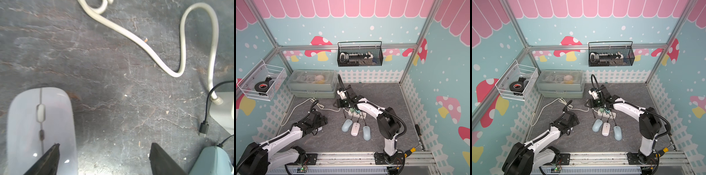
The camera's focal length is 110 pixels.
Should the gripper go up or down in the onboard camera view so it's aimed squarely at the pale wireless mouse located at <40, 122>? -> up
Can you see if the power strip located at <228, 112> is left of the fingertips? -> No
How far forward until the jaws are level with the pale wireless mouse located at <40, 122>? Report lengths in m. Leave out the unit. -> 0.021
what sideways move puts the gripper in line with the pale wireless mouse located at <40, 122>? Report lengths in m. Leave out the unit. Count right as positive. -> -0.061
